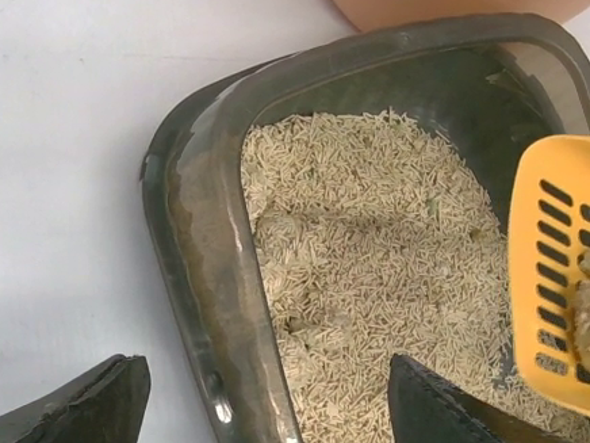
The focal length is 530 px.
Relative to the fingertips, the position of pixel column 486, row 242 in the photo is higher.
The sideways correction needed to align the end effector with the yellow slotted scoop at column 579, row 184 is 4.6 in to the right.
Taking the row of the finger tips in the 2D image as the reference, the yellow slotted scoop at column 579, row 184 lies above it.
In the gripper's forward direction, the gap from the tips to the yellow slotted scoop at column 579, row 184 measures 3.1 in.
